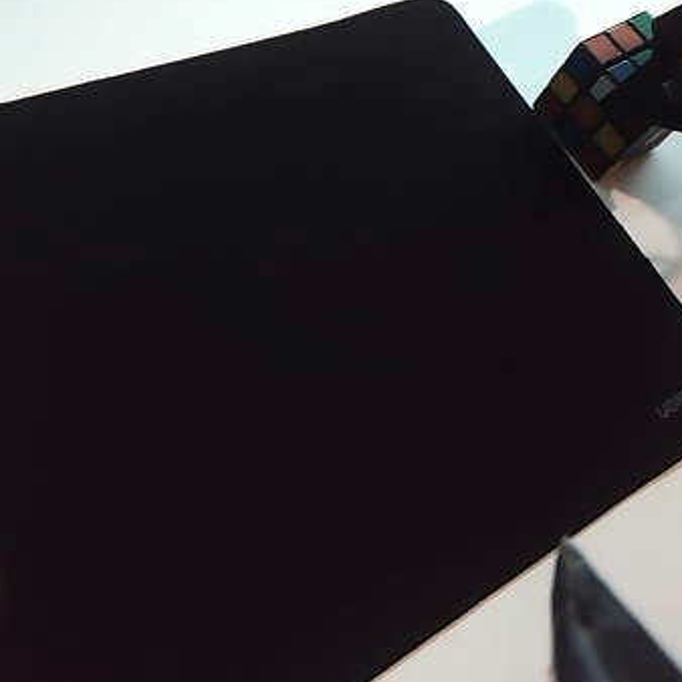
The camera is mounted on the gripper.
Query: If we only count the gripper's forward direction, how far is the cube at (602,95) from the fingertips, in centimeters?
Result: 38.2 centimeters
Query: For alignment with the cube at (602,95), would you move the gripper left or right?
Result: right
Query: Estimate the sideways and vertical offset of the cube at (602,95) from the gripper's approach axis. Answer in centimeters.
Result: right by 13.3 centimeters and down by 9.7 centimeters
